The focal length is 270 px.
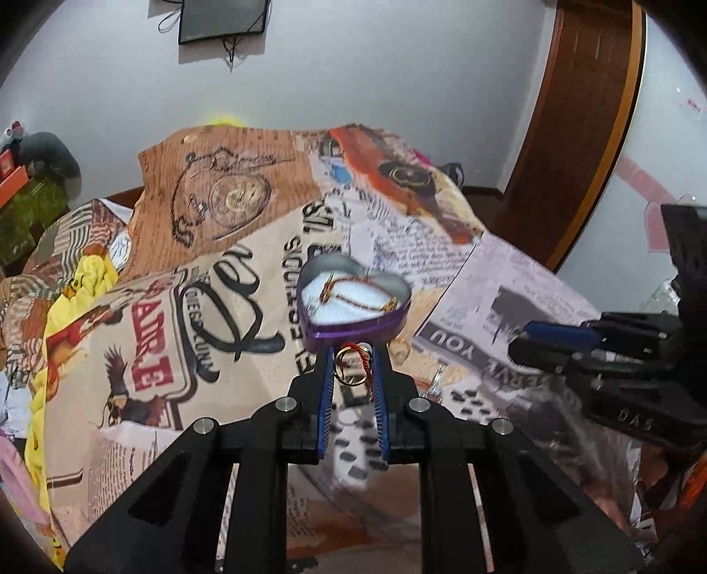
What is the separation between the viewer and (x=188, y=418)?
15.6 cm

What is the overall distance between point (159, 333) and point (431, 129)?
173.8 cm

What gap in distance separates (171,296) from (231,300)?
6.3 cm

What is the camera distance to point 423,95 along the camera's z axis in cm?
126.1

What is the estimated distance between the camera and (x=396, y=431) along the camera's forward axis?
71 mm

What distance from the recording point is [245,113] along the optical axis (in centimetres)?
105.0

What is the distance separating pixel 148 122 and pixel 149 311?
1.30 metres

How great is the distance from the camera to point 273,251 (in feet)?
1.01

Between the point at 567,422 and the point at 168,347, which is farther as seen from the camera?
the point at 168,347

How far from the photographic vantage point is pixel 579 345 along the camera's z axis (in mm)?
125

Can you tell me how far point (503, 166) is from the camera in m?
1.85

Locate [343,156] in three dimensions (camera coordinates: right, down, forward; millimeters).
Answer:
(-27, -339, 670)

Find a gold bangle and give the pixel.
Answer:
[351,367]

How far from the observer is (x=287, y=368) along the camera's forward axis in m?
0.20

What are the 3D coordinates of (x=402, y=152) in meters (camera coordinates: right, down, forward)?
(0.135, -0.368, 0.691)

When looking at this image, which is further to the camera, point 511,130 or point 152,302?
point 511,130

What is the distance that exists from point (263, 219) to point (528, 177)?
203.6 cm

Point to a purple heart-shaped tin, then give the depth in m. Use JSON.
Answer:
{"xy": [353, 304], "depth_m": 0.213}

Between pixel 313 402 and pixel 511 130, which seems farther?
pixel 511 130
